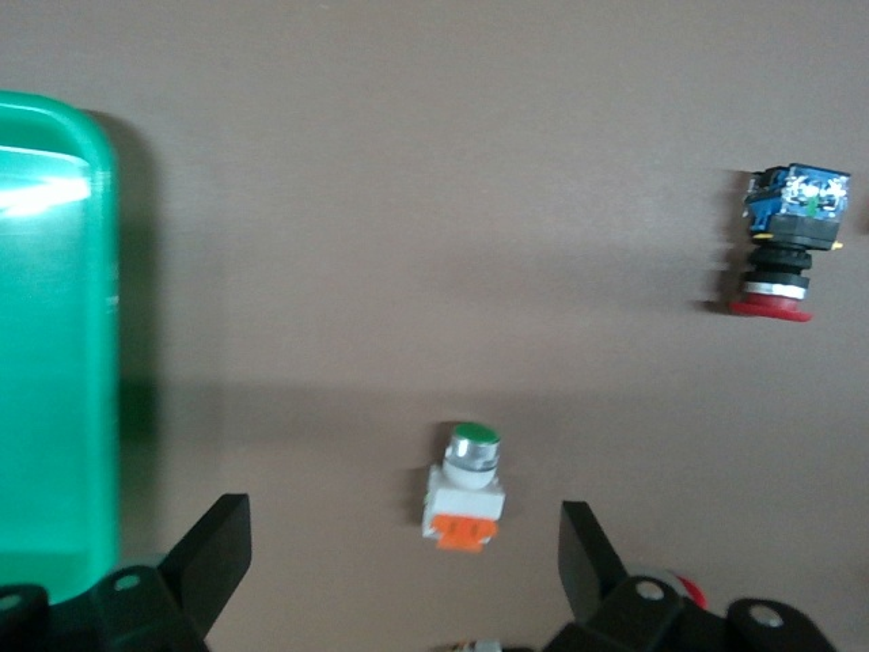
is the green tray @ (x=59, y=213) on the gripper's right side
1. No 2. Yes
1. No
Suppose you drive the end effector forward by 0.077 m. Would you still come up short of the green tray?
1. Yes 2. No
1. Yes
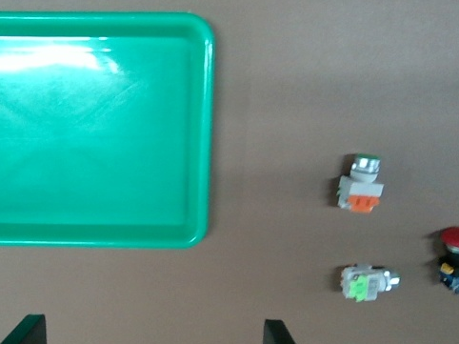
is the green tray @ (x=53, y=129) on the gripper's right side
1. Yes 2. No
2. No
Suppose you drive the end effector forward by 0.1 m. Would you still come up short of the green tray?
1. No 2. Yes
2. Yes
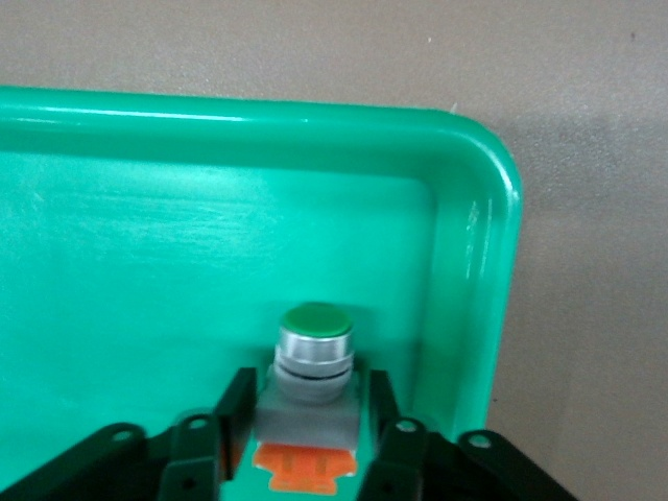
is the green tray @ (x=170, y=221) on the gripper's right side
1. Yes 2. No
2. No
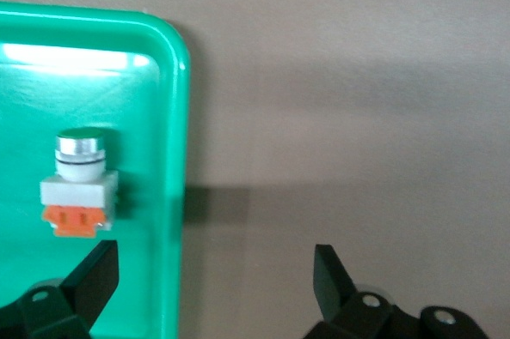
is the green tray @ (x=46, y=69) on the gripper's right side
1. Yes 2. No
2. No
